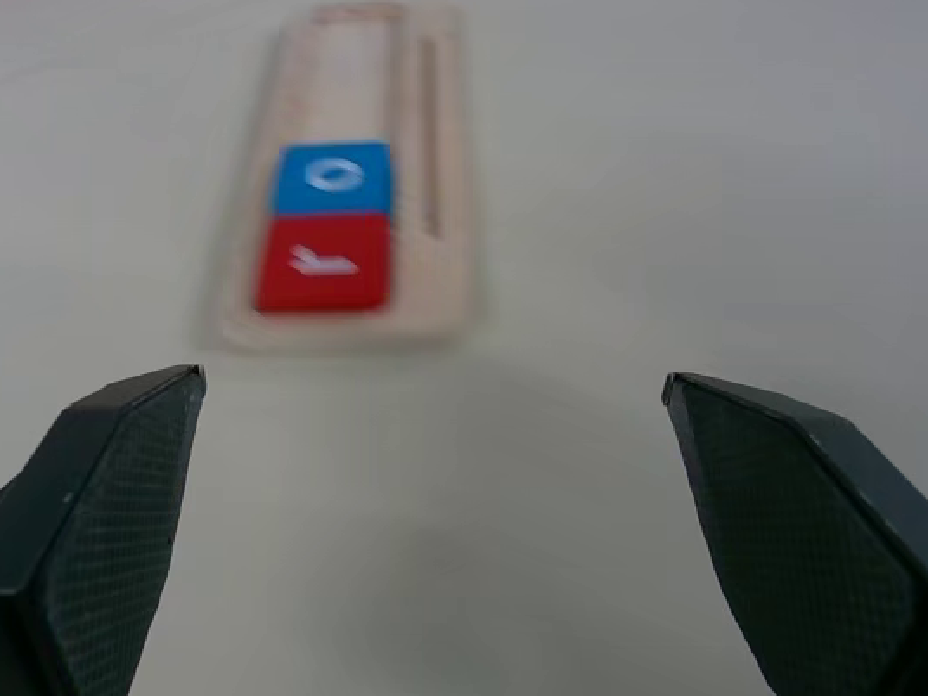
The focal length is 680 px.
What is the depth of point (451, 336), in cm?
15.9
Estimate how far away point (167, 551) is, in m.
0.090
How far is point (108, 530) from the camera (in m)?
0.068
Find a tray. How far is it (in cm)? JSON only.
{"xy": [354, 70], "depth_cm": 23.8}
